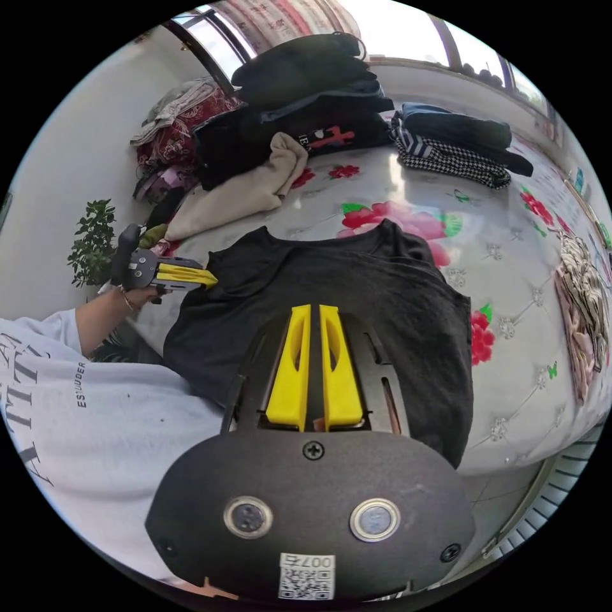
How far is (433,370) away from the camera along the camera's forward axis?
0.173m

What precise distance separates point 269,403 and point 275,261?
29.7 cm

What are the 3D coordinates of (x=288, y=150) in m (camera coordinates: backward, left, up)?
(-0.420, 0.056, 0.499)

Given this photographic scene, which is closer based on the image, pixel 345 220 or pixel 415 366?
pixel 415 366

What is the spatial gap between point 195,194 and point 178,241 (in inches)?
9.82

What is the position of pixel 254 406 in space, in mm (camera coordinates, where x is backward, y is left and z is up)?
(-61, 20, -36)

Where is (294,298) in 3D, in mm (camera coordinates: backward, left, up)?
(-283, 18, 21)

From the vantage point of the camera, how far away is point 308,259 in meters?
0.303

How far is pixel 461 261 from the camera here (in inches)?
8.50

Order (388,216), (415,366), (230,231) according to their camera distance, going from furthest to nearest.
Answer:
(230,231)
(388,216)
(415,366)

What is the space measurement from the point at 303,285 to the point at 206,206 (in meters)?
0.507

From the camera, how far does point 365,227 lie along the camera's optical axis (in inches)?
11.71

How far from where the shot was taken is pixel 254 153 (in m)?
0.436

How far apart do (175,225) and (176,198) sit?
49.7 centimetres

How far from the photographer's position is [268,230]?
0.383 meters

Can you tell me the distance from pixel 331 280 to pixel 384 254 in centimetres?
9.6

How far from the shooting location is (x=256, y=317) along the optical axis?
294mm

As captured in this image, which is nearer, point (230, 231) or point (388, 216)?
point (388, 216)

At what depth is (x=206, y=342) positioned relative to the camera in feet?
1.027

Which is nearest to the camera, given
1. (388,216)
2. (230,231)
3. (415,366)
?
(415,366)

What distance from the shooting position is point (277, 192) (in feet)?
1.343

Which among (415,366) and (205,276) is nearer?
(415,366)

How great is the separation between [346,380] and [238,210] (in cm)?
50.8
